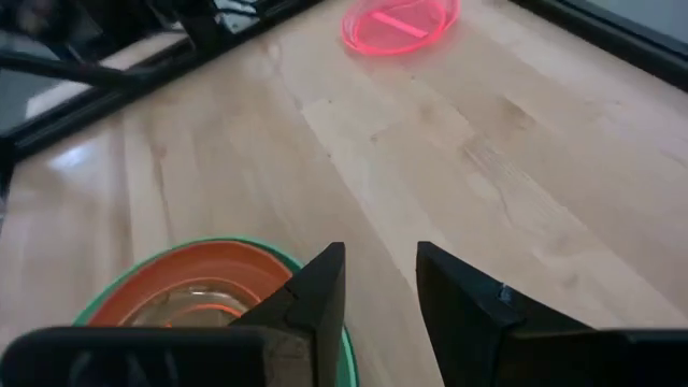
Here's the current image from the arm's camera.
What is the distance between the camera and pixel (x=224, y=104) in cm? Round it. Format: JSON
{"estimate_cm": 48}
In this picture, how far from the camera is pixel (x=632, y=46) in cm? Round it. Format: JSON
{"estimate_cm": 33}
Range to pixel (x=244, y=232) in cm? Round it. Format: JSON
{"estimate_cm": 35}
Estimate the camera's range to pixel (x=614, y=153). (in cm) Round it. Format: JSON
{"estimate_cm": 29}
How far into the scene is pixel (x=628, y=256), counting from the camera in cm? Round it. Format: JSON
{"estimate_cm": 25}
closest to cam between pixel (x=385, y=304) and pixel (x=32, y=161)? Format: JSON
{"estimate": "pixel (x=385, y=304)"}
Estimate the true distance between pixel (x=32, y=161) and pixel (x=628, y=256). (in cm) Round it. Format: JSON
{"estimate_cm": 74}
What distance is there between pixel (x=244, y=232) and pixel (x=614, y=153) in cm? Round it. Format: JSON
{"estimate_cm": 34}
